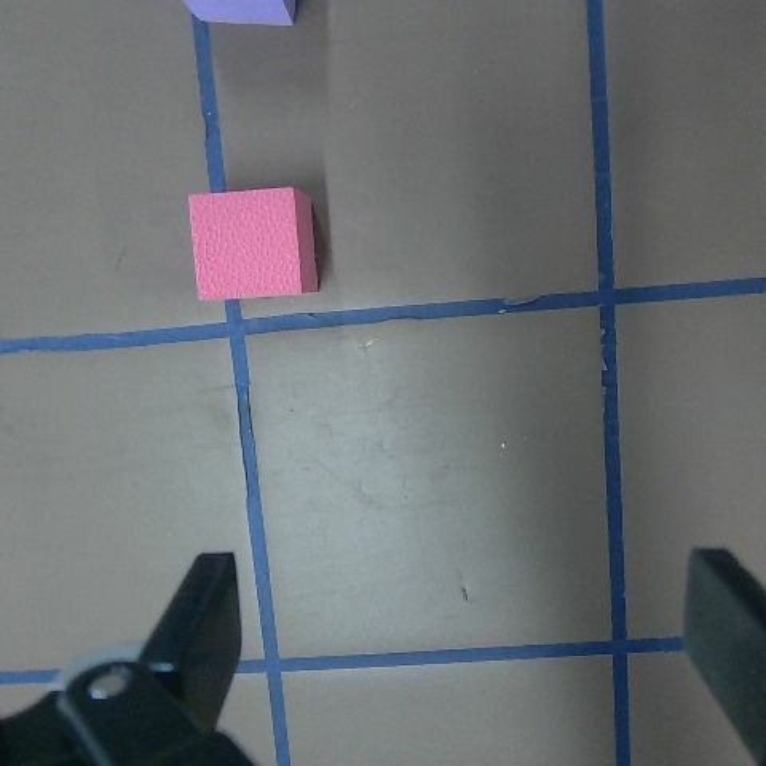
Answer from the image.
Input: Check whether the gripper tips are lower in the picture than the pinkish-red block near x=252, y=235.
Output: Yes.
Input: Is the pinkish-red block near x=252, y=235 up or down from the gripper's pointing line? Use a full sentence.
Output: For pointing at the pinkish-red block near x=252, y=235, the required vertical shift in the end effector's frame is up.
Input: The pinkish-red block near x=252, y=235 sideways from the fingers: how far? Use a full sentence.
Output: The lateral offset of the pinkish-red block near x=252, y=235 from the gripper fingertips is 10.6cm left.
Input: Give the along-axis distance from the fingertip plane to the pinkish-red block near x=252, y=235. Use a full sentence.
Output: In the pointing direction, the distance still to close between the jaws and the pinkish-red block near x=252, y=235 is 27.8cm.
